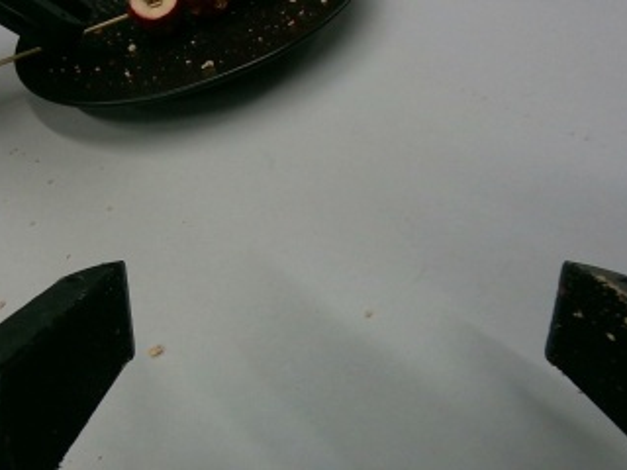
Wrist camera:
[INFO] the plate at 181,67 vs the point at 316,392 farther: plate at 181,67
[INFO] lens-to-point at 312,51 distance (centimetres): 22.0
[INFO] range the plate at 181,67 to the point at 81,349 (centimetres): 17.9
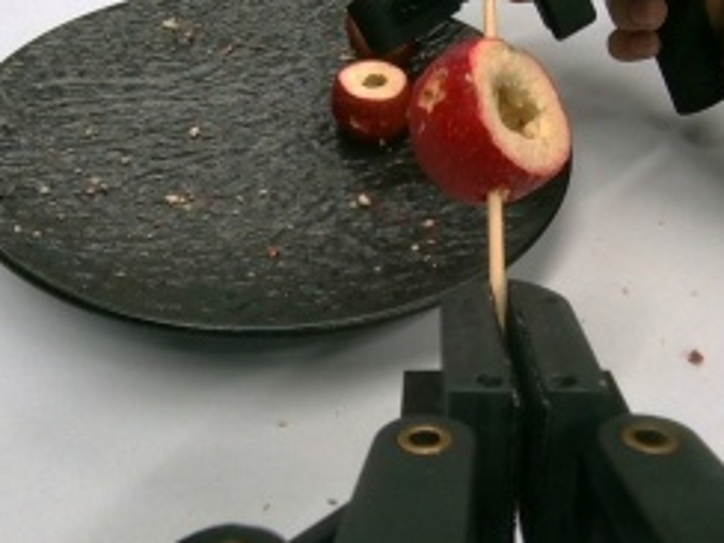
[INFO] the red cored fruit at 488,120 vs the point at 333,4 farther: point at 333,4
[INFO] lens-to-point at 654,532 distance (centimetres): 5.3
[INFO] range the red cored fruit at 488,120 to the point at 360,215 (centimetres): 13.0
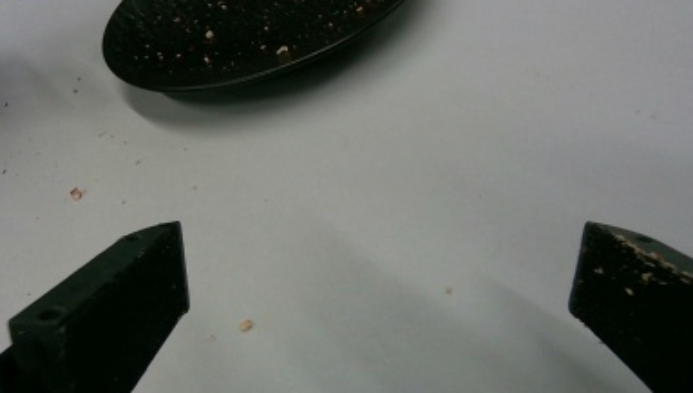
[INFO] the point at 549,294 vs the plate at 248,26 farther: plate at 248,26
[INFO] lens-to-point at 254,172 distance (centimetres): 17.6
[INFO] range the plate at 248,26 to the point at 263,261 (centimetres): 15.5
